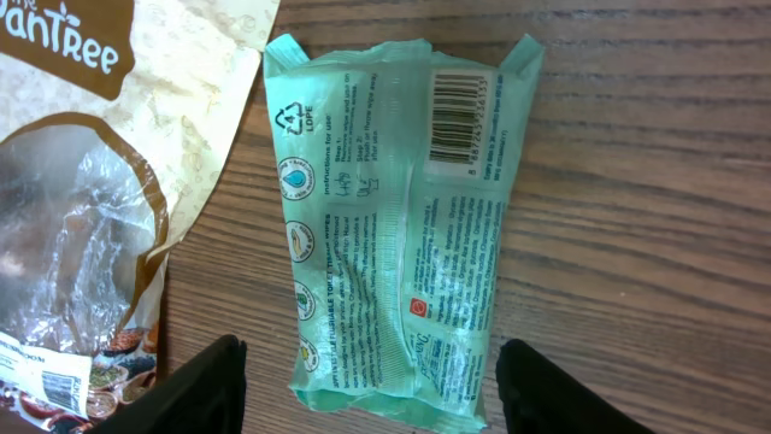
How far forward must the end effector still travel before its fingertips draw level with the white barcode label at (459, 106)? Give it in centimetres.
3.7 cm from the fingertips.
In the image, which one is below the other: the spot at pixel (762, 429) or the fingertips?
The spot at pixel (762, 429) appears below the fingertips in the image.
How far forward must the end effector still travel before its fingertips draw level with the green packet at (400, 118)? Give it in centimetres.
3.8 cm from the fingertips.
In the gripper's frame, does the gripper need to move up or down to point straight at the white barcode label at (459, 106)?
You'd move up.
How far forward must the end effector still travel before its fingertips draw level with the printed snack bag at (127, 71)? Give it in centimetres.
7.6 cm from the fingertips.
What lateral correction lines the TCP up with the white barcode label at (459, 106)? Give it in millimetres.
Should be 21 mm to the right.
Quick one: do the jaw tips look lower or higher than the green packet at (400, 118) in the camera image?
The jaw tips are lower in the camera image.
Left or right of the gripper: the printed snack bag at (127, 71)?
Left, I think.
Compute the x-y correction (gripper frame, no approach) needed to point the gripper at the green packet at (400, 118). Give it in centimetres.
Move the gripper 0.5 cm to the right and 5.1 cm up.
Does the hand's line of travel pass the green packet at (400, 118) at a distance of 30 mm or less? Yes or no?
no
